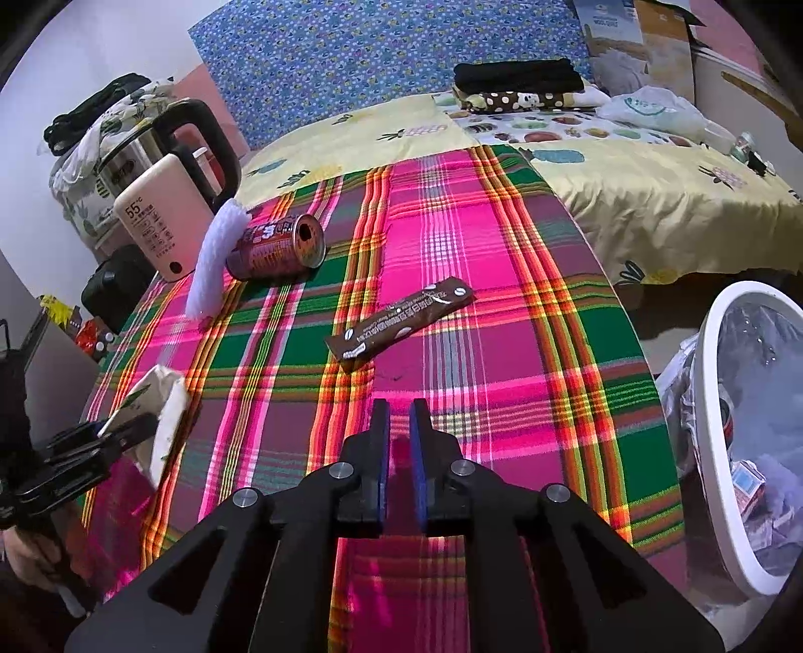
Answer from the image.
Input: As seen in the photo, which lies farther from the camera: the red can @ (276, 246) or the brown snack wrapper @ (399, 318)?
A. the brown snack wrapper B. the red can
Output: B
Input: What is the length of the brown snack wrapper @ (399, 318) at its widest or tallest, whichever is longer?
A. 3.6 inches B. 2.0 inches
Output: A
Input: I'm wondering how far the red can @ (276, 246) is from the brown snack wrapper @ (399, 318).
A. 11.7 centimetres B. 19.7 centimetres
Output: A
